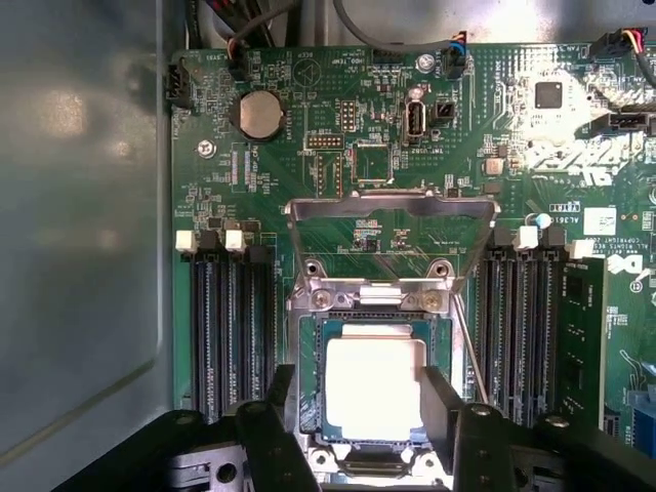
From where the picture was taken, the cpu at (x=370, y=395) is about 0.171 m away.
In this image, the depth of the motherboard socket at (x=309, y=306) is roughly 0.174 m.
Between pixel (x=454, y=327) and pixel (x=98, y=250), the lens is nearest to pixel (x=98, y=250).
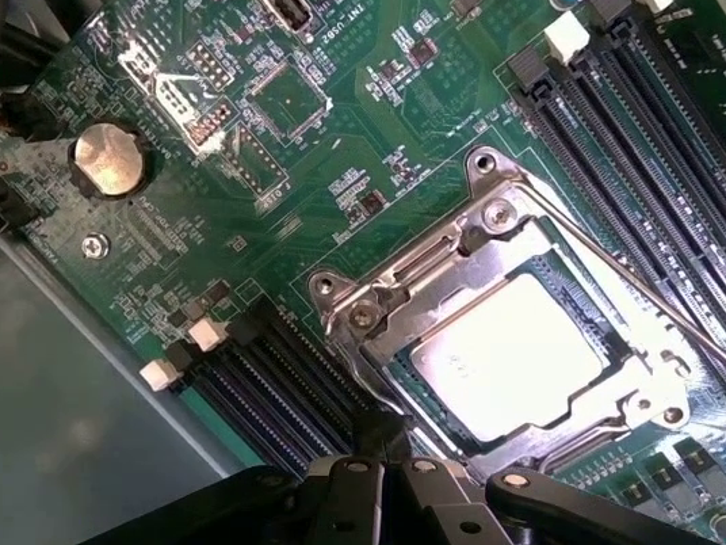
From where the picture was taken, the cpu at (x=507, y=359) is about 0.153 m away.
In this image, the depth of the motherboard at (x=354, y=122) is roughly 0.142 m.
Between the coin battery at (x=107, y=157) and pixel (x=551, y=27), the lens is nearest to pixel (x=551, y=27).
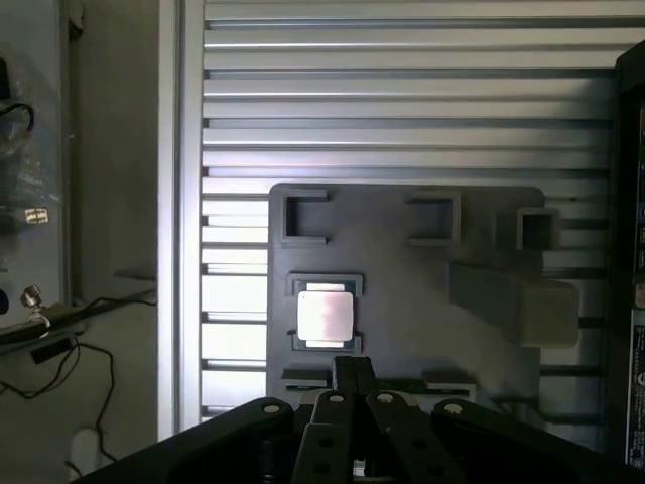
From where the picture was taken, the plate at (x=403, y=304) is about 0.309 m away.
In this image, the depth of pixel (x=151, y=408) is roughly 1.172 m.
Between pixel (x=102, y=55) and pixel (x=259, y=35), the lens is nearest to pixel (x=259, y=35).
